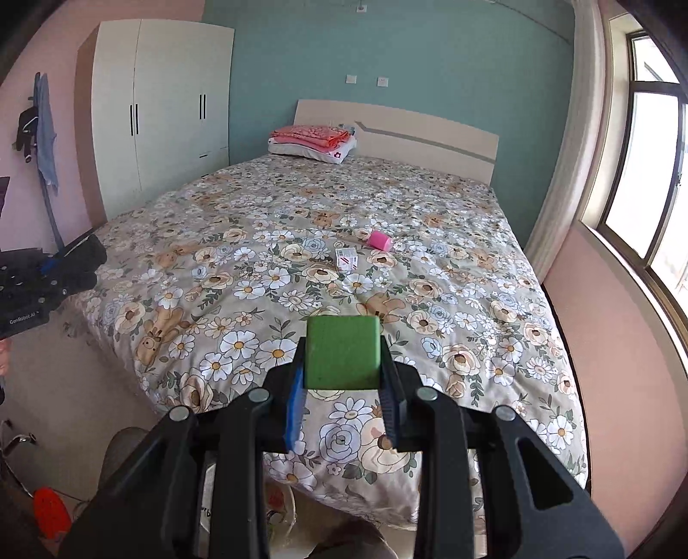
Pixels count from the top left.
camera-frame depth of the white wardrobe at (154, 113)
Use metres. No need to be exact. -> 1.45 m
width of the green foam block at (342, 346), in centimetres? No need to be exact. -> 3 cm
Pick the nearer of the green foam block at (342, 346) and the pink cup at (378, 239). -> The green foam block
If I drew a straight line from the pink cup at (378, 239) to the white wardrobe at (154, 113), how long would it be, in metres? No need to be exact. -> 2.22 m
